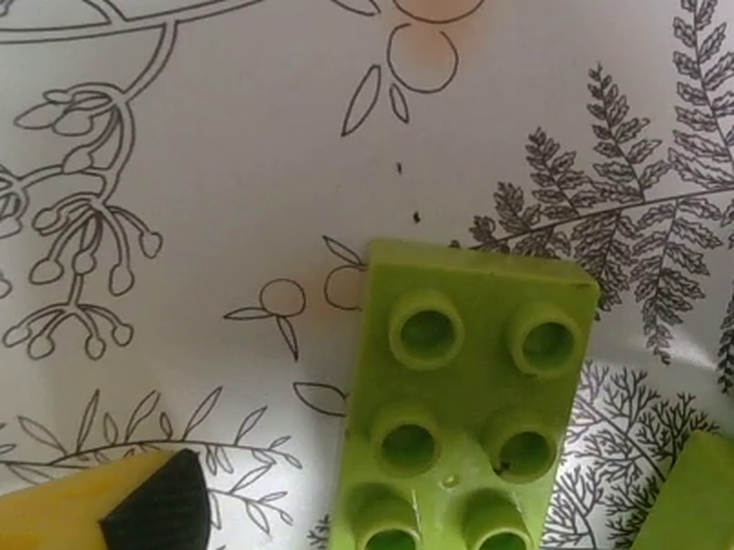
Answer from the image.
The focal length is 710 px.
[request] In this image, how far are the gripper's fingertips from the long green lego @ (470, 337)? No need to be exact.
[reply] 0.02 meters away.
